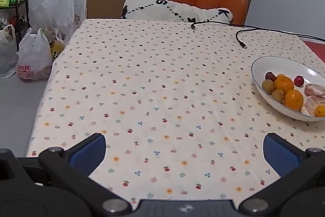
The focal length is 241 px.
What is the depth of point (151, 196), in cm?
25.9
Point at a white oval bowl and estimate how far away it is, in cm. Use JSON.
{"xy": [278, 59], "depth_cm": 53.8}
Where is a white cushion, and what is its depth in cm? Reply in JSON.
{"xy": [175, 12], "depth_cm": 101.9}
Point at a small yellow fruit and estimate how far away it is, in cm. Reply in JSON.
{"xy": [320, 110], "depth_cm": 39.8}
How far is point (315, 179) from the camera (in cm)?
7.5
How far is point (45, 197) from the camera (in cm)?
5.5
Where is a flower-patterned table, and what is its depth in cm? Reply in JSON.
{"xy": [155, 88], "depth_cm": 43.3}
